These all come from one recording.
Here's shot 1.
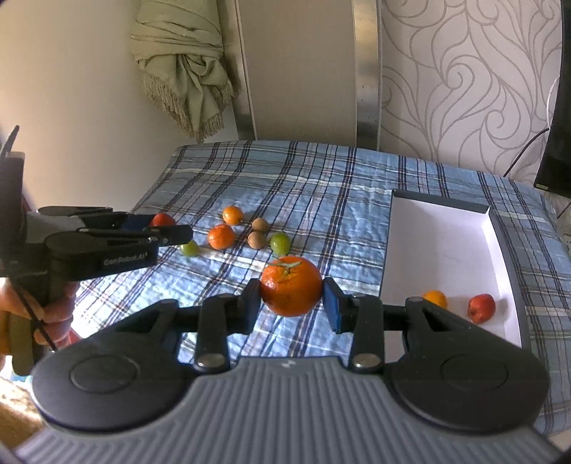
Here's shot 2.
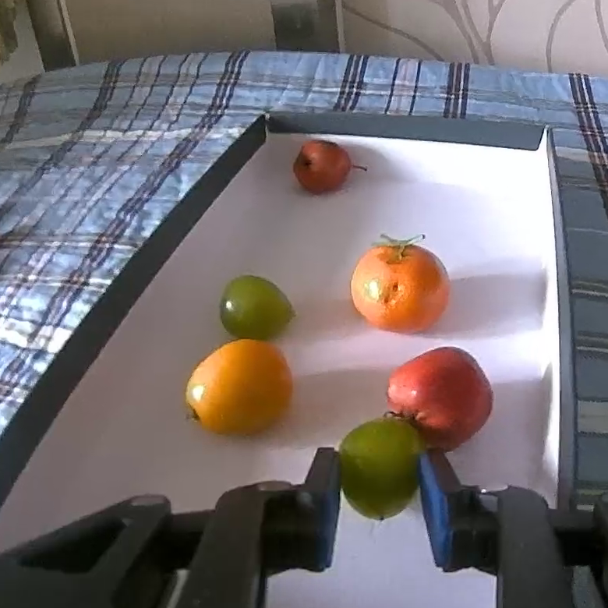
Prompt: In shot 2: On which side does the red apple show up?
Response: right

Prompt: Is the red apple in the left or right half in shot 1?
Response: right

